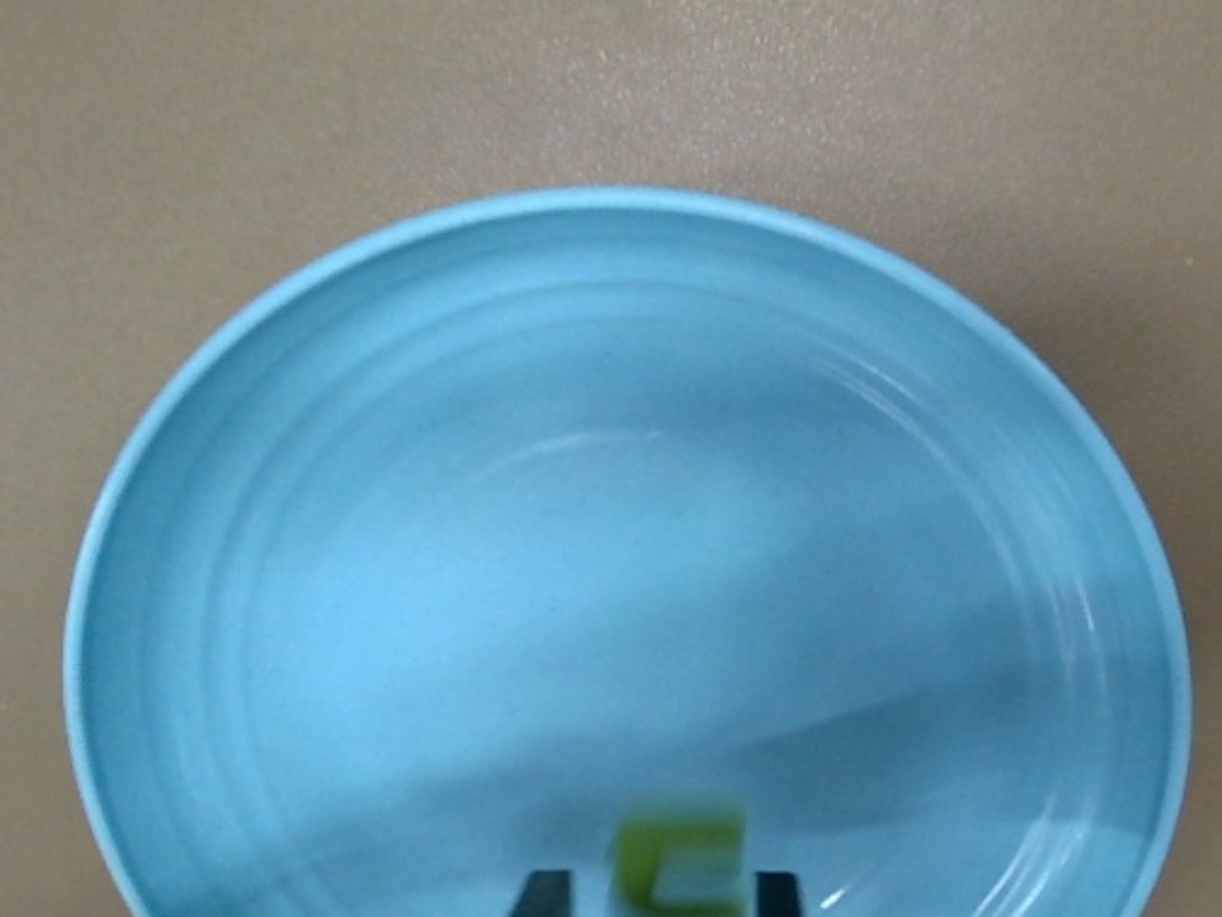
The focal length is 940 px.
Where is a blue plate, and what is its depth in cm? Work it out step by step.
Pixel: (422, 511)
Edge pixels: (64, 664), (1186, 664)
Apparent span = 1186 - 64 = 1122 px
Physical span ~ 19.1 cm
Depth = focal length * physical span / apparent span = 940 * 19.1 / 1122 = 16.0 cm
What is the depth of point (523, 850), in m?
0.192
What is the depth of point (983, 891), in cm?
18.9
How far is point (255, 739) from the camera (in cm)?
18.1
